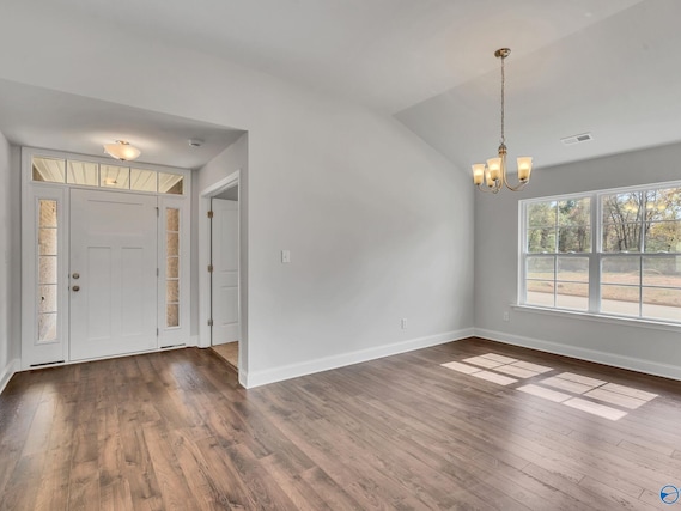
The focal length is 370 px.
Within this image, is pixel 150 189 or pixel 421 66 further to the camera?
pixel 150 189

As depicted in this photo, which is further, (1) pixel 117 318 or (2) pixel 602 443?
(1) pixel 117 318

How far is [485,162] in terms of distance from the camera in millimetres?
4934

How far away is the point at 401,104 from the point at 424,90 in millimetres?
416

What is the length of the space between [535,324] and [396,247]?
2.15m

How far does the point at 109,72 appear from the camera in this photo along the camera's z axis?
112 inches

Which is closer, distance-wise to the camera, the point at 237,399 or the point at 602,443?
the point at 602,443

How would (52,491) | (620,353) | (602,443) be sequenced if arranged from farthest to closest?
(620,353) > (602,443) > (52,491)

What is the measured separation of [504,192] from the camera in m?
5.21

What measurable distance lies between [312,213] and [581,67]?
9.03 ft

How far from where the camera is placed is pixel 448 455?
7.73 feet

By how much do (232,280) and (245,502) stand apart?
3478 mm

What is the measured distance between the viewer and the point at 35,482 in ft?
6.96

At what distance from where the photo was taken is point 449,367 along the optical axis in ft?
13.5

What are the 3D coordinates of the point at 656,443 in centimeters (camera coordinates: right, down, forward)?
(214, 127, 246)

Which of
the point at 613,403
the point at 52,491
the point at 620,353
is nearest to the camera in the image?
the point at 52,491

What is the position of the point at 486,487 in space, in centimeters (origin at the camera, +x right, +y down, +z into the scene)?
(81, 128, 203)

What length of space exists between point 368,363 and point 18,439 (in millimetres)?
3043

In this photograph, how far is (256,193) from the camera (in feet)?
11.8

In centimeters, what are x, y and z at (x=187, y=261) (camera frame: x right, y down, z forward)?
(-204, 8, 500)

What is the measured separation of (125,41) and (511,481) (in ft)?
13.1

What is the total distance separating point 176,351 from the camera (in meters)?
4.87

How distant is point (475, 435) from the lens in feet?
8.57
